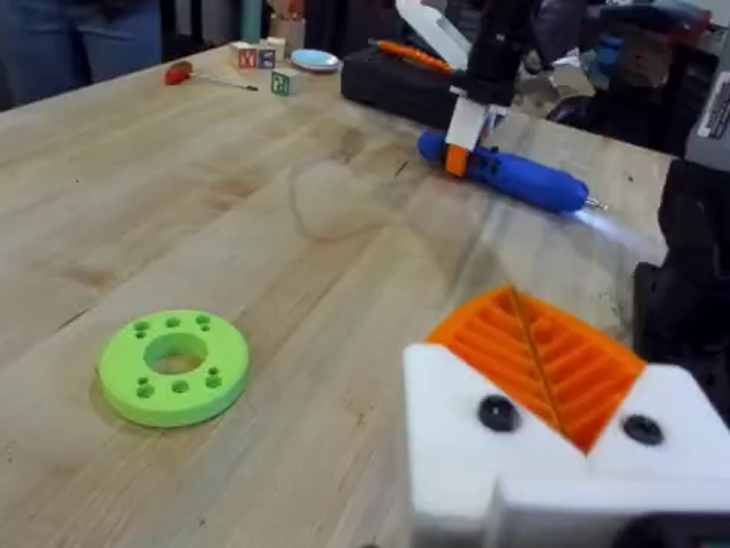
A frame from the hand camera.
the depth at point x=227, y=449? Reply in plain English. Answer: Looking through the camera, point x=227, y=449 is about 32.4 cm away.
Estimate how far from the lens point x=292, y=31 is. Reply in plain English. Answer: The camera sees point x=292, y=31 at a depth of 97.8 cm.
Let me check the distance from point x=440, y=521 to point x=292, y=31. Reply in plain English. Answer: Point x=440, y=521 and point x=292, y=31 sit about 101.2 cm from each other.
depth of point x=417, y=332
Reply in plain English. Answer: As far as I can tell, point x=417, y=332 is 43.5 cm from the camera.
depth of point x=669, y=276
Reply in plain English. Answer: The distance from the camera to point x=669, y=276 comes out to 44.3 cm.
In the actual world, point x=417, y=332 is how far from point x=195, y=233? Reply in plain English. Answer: Measured in 3D, the distance from point x=417, y=332 to point x=195, y=233 is 21.9 cm.
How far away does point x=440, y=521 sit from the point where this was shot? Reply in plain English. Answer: The estimated depth of point x=440, y=521 from the camera is 9.0 cm.
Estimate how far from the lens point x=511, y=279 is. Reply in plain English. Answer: Point x=511, y=279 sits 51.9 cm from the camera.
